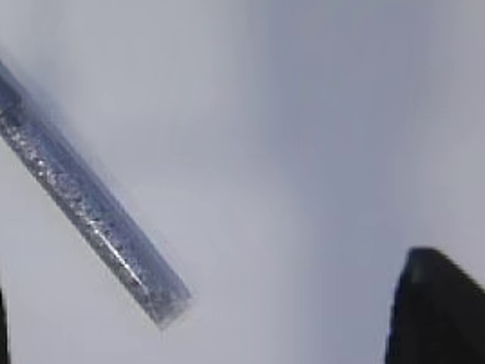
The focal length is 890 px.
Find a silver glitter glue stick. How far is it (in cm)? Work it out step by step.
Location: (40, 147)
Endpoints: (45, 191), (82, 162)
Span in the image = sqrt((82 - 45)**2 + (191 - 162)**2) = 47 px
Actual span ~ 1.7 cm
Depth = focal length * actual span / span in the image = 890 * 1.7 / 47 = 32.2 cm
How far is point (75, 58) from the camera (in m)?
0.323
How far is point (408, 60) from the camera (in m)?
0.325
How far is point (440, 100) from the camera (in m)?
0.327
